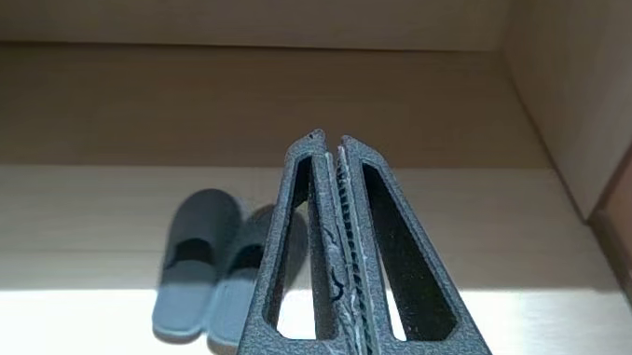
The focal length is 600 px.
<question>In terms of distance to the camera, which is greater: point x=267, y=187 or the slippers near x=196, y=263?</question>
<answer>point x=267, y=187</answer>
